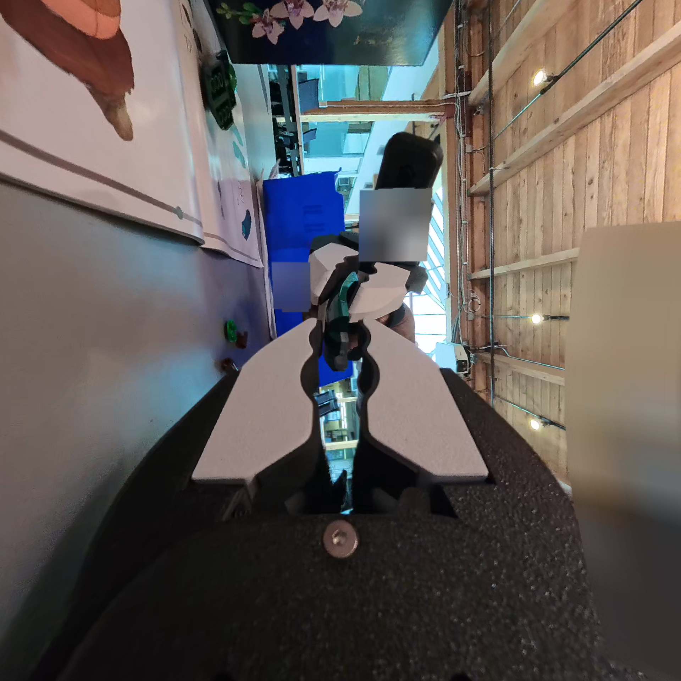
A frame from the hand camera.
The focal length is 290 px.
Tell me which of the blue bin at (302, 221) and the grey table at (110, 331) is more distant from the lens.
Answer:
the blue bin
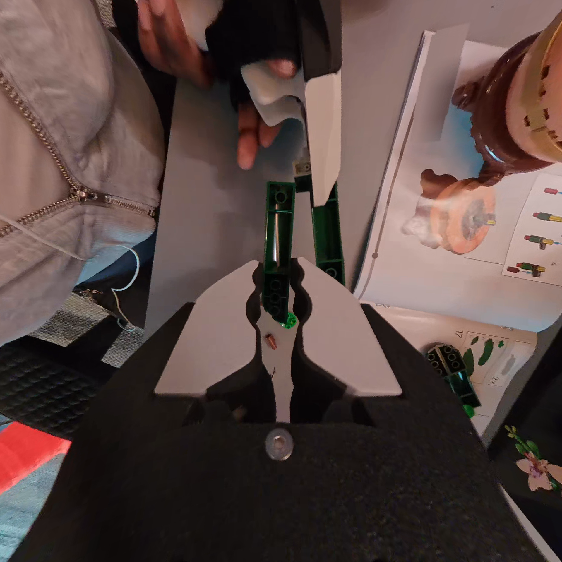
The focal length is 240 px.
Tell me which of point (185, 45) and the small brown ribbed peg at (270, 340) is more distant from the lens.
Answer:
the small brown ribbed peg at (270, 340)
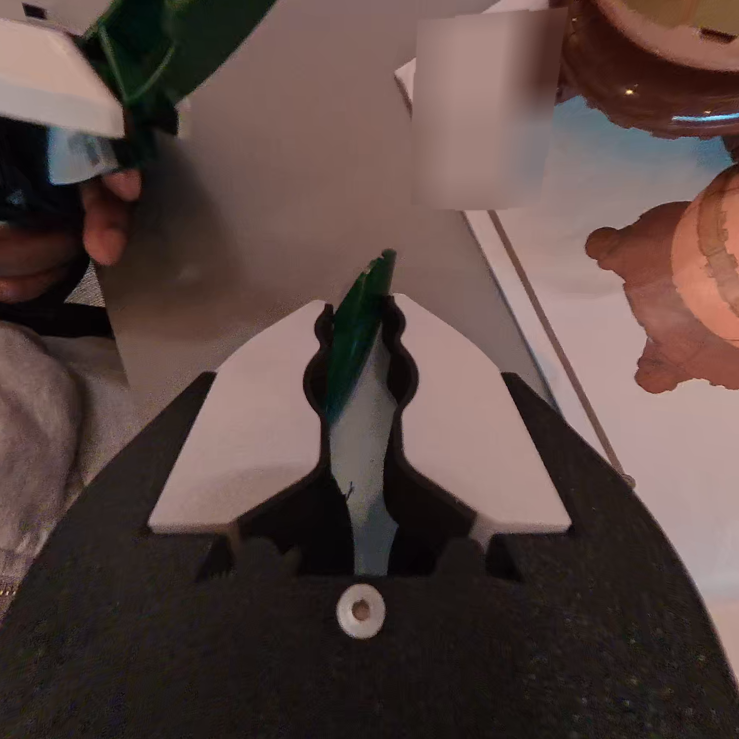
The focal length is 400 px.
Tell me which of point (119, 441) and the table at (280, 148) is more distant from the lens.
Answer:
point (119, 441)
